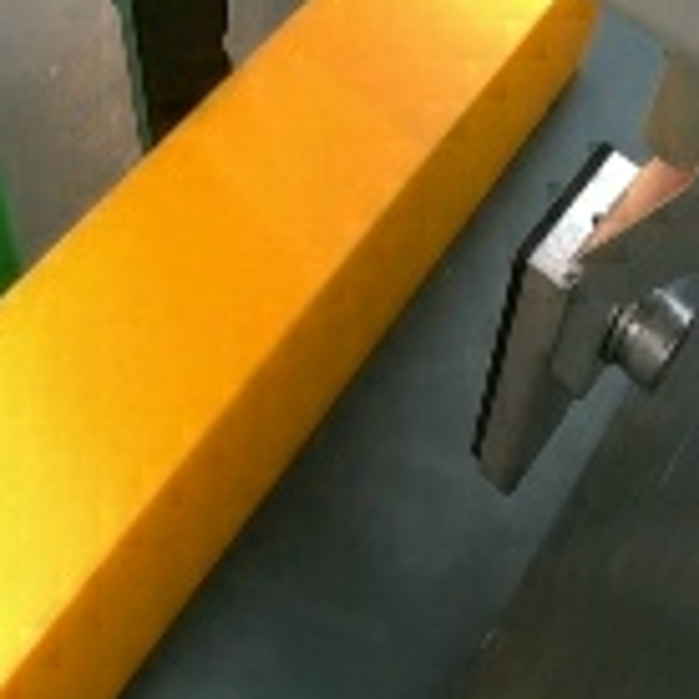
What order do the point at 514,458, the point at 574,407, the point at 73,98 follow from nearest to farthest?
the point at 514,458 < the point at 574,407 < the point at 73,98

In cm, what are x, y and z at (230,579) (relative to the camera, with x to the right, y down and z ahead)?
(-2.2, 3.2, 14.4)

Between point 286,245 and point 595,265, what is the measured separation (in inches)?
2.06

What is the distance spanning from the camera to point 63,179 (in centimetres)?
18.3

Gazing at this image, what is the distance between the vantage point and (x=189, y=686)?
0.134m

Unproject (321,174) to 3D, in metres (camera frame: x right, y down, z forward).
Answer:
(-0.005, -0.023, 0.141)

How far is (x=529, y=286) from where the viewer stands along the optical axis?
10.8cm

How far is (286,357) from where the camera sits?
0.422 feet

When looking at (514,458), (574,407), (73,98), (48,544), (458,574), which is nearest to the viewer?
(48,544)

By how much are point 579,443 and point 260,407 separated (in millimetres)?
74

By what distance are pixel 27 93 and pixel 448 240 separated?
107mm

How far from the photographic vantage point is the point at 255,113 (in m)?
0.147

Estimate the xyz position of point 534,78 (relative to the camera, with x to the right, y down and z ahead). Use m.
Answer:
(0.041, -0.045, 0.185)

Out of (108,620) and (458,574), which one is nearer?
(108,620)

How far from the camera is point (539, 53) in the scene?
17.9cm

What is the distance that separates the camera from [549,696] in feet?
0.392

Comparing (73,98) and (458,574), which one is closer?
(458,574)

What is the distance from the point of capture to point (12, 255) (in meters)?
0.141

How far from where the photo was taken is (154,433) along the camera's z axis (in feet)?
0.376

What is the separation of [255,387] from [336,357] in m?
0.029

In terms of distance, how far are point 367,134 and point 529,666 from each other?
0.246ft

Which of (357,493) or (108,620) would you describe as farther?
(357,493)

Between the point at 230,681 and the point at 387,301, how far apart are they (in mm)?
65
